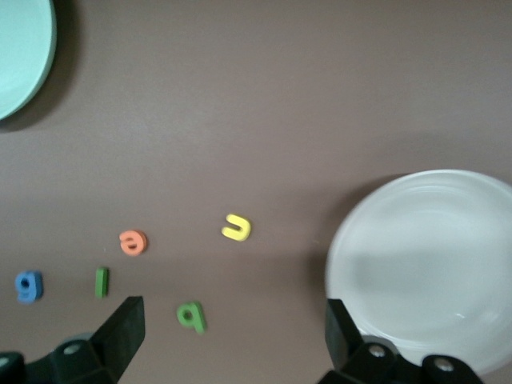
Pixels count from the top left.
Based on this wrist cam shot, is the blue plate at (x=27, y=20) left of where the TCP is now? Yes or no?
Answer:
Yes
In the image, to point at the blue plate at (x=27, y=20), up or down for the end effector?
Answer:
up
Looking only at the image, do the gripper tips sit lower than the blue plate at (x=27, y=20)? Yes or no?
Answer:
Yes
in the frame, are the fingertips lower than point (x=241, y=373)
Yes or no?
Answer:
No
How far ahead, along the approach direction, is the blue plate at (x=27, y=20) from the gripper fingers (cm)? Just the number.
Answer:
16.5
